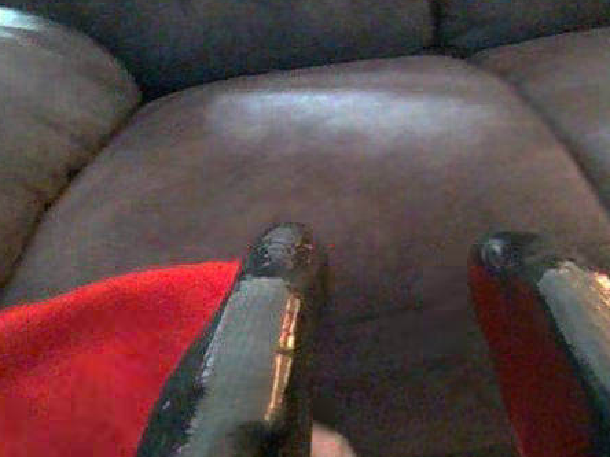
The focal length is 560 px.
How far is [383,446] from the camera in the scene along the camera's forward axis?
45.7 centimetres

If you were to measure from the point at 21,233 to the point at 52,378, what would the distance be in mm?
180

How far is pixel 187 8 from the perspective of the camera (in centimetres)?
78.5

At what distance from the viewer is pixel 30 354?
12.66 inches

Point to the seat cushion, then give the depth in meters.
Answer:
(363,162), 0.469 meters

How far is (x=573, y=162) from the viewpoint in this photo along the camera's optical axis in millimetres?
480

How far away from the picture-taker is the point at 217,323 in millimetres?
68

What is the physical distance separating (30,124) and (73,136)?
55mm

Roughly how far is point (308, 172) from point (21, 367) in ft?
0.838

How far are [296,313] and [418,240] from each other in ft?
1.173

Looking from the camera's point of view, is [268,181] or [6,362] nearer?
[6,362]

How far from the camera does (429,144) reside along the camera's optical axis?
0.483 metres

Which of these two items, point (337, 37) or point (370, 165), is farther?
point (337, 37)

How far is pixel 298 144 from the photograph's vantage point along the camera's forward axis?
50.2 cm

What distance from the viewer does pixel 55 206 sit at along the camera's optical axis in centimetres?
49.9

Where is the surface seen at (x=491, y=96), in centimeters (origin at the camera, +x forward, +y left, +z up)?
(57.3, -19.7, 14.0)

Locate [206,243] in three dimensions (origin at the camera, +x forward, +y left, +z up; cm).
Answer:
(42.7, 7.5, -1.2)

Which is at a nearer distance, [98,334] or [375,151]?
[98,334]
